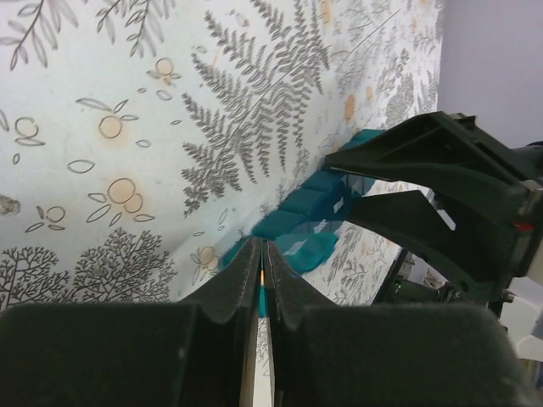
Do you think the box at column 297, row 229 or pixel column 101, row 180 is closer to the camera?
pixel column 101, row 180
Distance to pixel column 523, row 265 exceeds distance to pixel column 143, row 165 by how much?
5.6cm
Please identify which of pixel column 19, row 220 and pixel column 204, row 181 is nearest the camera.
pixel column 19, row 220
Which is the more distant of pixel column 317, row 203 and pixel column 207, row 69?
pixel column 317, row 203
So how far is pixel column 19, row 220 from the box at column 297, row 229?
13.0cm
